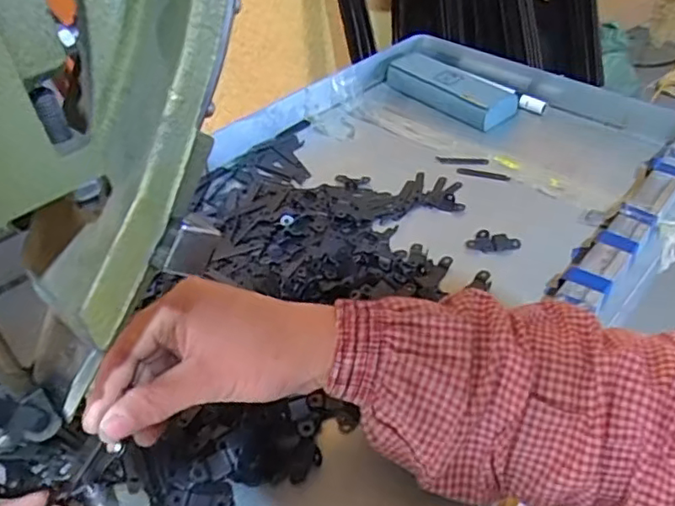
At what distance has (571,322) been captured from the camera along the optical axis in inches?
13.60

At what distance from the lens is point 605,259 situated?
46.3cm

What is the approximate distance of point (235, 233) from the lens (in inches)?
21.27

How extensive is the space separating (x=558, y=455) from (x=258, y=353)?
6.69 inches

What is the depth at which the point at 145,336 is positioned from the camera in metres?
0.321

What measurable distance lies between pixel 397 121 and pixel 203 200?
0.781 feet

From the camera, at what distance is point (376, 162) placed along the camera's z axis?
614 millimetres

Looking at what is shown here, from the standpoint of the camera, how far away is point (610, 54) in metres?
1.840

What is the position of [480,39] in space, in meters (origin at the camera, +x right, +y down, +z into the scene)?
(0.423, -0.629, 1.740)

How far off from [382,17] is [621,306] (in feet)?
5.022

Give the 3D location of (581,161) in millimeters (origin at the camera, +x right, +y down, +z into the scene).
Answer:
(257, -97, 610)

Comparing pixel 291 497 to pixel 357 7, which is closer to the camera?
pixel 291 497

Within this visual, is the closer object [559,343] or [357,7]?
[559,343]

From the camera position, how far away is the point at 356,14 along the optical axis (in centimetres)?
147.6

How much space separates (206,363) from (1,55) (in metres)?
0.179

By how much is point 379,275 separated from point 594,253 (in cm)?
17.5

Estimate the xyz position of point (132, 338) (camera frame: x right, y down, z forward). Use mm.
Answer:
(-104, 44, 322)

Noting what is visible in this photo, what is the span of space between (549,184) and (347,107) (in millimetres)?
259

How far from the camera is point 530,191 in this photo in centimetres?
57.1

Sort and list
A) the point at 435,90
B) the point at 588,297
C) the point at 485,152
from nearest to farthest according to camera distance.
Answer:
1. the point at 588,297
2. the point at 485,152
3. the point at 435,90

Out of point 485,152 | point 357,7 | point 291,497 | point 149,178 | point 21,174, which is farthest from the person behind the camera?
point 357,7

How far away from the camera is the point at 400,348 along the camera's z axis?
1.037ft

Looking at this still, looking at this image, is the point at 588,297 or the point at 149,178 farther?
the point at 588,297
